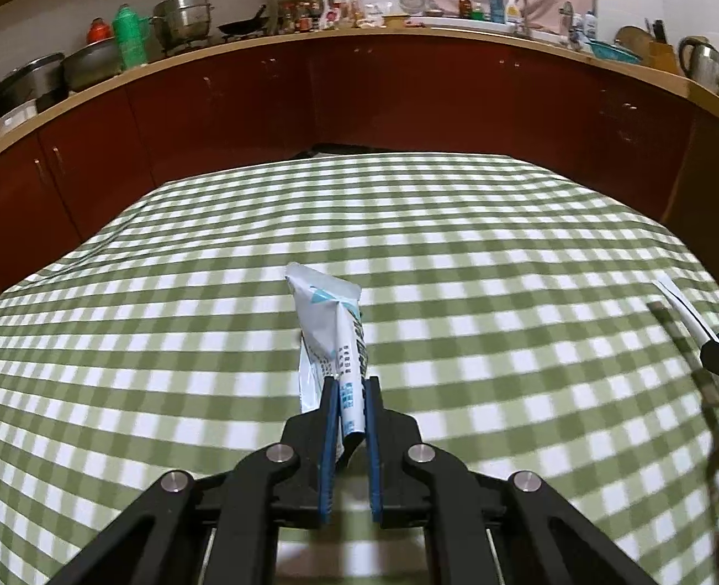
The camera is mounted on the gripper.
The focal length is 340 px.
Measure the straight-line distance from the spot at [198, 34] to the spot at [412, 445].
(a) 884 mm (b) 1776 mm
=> (b)
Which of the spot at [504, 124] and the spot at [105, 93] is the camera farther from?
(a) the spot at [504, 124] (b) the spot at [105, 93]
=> (a)
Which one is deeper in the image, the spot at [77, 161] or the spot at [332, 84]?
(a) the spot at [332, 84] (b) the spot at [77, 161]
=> (a)
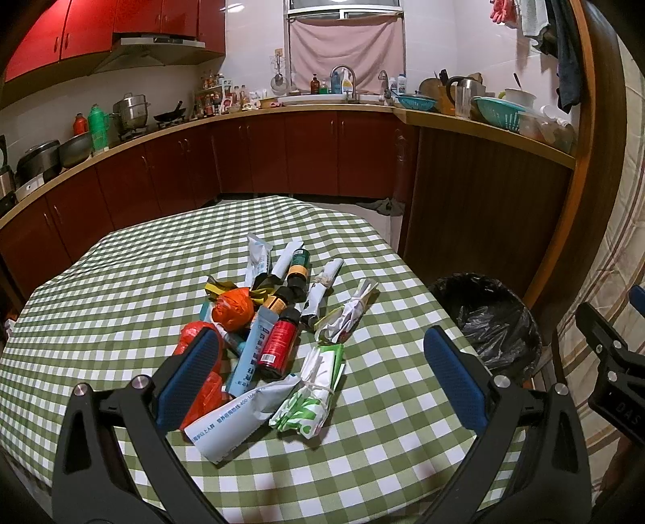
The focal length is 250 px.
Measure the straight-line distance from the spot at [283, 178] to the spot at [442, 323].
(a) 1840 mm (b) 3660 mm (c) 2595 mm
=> (a)
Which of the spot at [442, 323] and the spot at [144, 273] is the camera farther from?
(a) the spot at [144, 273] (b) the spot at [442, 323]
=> (a)
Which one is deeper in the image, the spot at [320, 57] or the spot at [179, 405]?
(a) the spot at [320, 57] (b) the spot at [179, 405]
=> (a)
